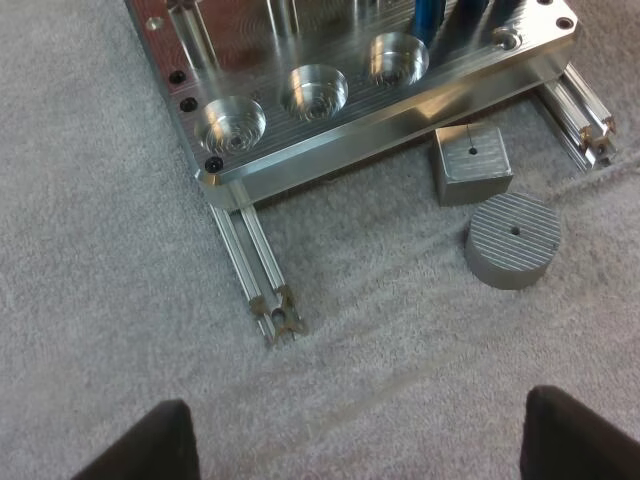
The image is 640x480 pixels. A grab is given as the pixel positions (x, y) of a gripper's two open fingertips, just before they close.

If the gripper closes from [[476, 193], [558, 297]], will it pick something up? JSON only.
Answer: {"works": false, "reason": "blocked"}

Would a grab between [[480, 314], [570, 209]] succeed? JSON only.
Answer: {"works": true}

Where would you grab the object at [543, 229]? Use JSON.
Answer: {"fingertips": [[449, 225], [566, 272]]}

